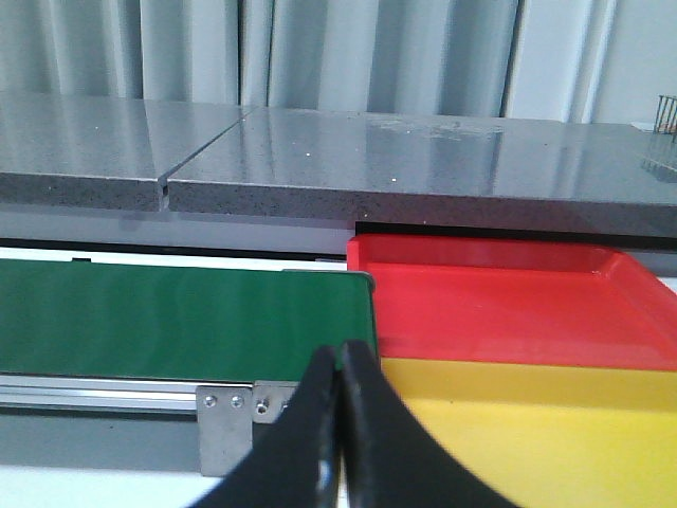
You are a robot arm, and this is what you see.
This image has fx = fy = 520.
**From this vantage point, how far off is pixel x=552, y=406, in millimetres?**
395

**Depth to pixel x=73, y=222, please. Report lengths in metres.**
0.625

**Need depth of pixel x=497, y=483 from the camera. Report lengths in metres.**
0.328

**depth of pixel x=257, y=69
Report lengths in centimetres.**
116.3

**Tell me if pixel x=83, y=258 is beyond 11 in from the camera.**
Yep.

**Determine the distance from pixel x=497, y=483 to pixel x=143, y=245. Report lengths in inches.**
18.8

